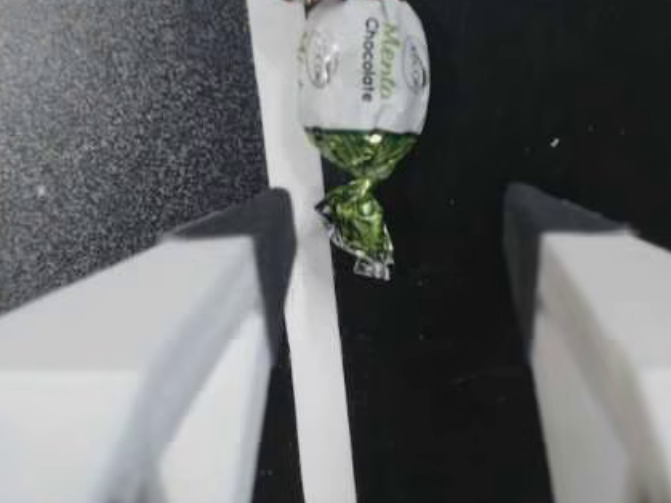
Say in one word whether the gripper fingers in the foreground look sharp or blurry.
Blurry
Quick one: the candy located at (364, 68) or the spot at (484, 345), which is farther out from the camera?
The spot at (484, 345).
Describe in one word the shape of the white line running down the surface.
Straight
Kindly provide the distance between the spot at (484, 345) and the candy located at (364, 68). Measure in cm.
5.2 cm or so.
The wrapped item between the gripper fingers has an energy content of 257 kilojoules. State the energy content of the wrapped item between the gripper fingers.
The wrapped item has an energy content of 257 kilojoules.
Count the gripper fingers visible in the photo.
There are two gripper fingers visible.
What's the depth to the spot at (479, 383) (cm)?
About 16.9 cm from the camera.
